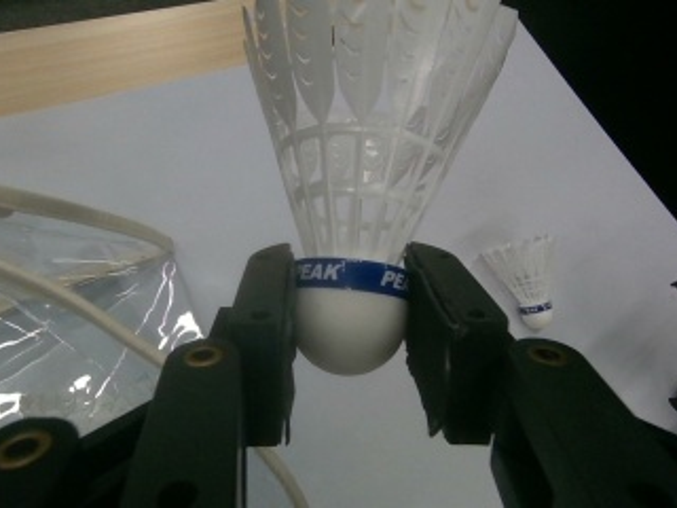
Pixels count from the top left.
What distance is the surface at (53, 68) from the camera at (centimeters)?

36.9 centimeters

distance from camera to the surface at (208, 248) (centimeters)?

34.7 centimeters

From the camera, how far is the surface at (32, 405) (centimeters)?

27.1 centimeters

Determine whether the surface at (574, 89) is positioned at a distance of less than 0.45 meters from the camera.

no

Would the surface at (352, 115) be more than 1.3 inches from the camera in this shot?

yes

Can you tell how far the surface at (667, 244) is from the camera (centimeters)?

52.5 centimeters

